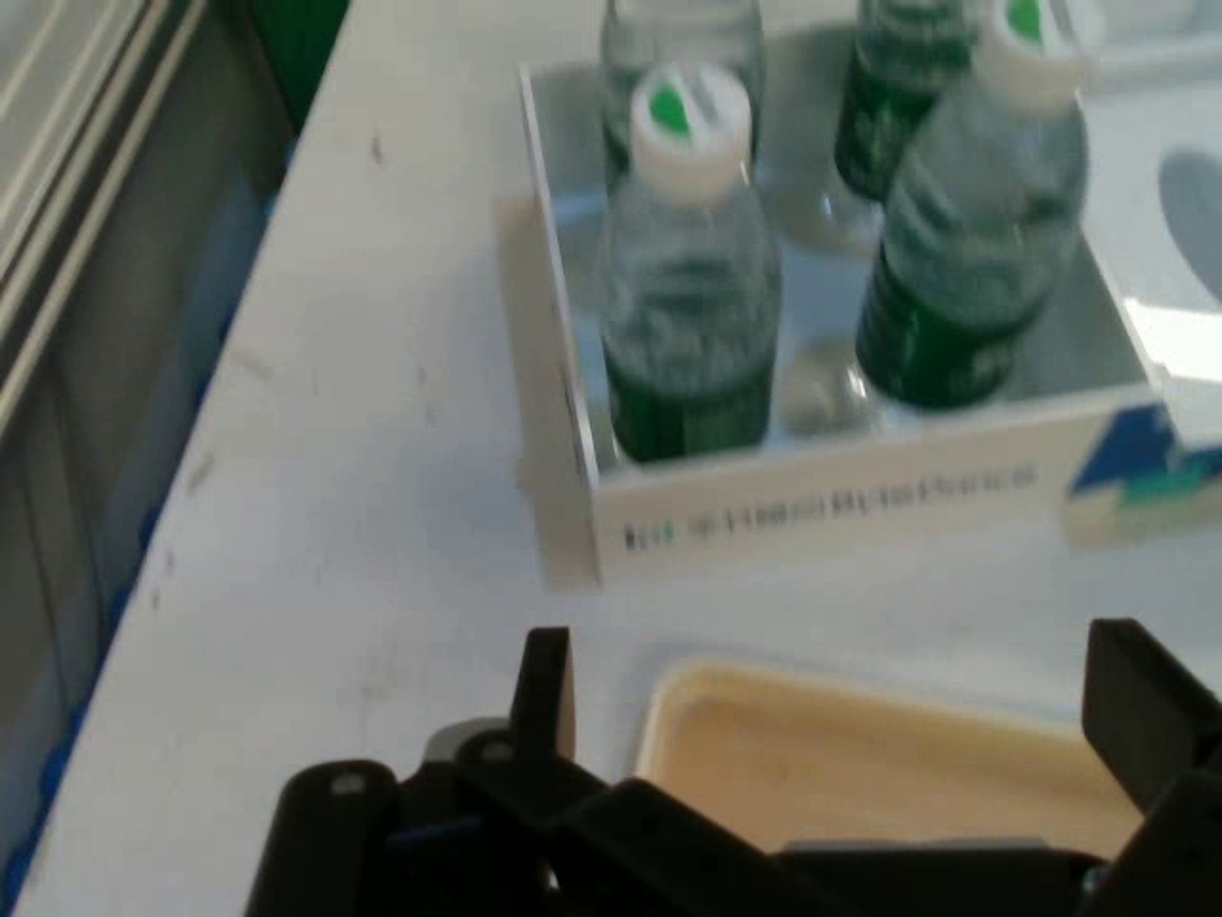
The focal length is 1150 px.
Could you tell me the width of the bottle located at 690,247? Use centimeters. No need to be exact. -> 5 centimeters
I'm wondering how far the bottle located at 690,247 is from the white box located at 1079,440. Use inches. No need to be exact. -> 6 inches
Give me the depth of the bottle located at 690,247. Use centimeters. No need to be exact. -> 33 centimeters
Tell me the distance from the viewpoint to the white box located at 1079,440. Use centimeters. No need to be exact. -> 40 centimeters
